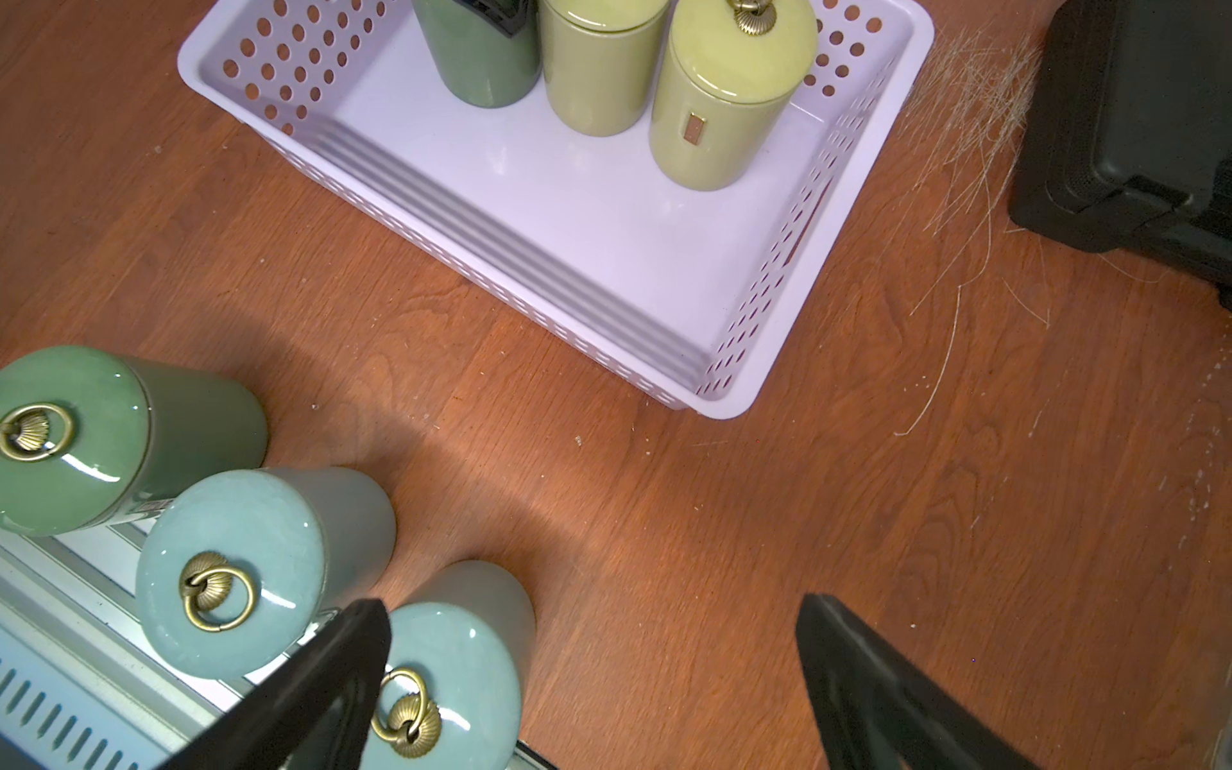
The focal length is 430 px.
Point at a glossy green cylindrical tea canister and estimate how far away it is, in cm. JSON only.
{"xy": [117, 428], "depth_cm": 18.8}
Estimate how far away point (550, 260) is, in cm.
29.5
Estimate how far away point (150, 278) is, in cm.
28.3
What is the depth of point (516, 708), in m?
0.18
